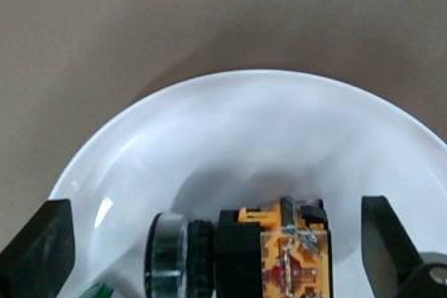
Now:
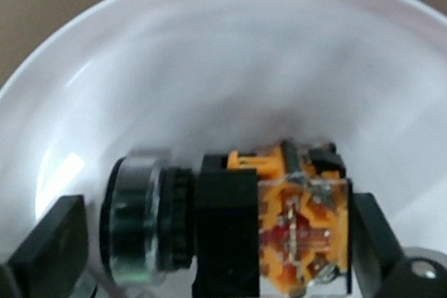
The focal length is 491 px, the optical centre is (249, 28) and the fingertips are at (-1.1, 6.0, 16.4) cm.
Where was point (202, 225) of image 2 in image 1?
[220, 266]
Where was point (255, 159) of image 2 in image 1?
[260, 214]
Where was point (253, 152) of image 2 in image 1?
[258, 207]
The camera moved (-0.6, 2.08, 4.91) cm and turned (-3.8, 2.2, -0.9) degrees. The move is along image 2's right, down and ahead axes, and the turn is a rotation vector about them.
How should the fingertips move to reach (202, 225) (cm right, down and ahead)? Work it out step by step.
Match in image 1: (220, 266)
Lens distortion: small
Corrected for the turn = (220, 266) rotated by (3.8, -2.2, 0.9) degrees = (199, 227)
Shift in x = 199 - 202 = -3 px, too small to triangulate
Estimated depth ≈ 13.3 cm
Right of the camera = (x - centre x) × depth / focal length = (202 - 249) × 13.3 / 491 = -1.3 cm
Down from the camera = (y - centre y) × depth / focal length = (225 - 28) × 13.3 / 491 = 5.3 cm
From the fingertips = (right, down, depth) - fingertips = (-1.3, 5.3, 13.3) - (-1.1, 6.0, 16.4) = (-0.2, -0.7, -3.1) cm
If I closed now, would that point be between the fingertips? maybe
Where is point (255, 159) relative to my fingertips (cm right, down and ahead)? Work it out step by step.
Match in image 1: (260, 214)
Lens distortion: small
Corrected for the turn = (260, 214) rotated by (3.8, -2.2, 0.9) degrees = (238, 178)
Shift in y = 178 - 159 = 19 px
Pixels from centre = 178 - 28 = 150 px
Depth = (focal length × move down - pixels from centre × move ahead) / shift = (491 × 2.08 - 150 × 4.91) / 19 = (1021.28 - 736.5) / 19 = 284.78 / 19 = 15.0 cm
Right of the camera = (x - centre x) × depth / focal length = (255 - 249) × 15.0 / 491 = 0.2 cm
Down from the camera = (y - centre y) × depth / focal length = (159 - 28) × 15.0 / 491 = 4.0 cm
From the fingertips = (right, down, depth) - fingertips = (0.2, 4.0, 15.0) - (-1.1, 6.0, 16.4) = (1.3, -2.0, -1.4) cm
If I closed now, would that point be between the fingertips? no
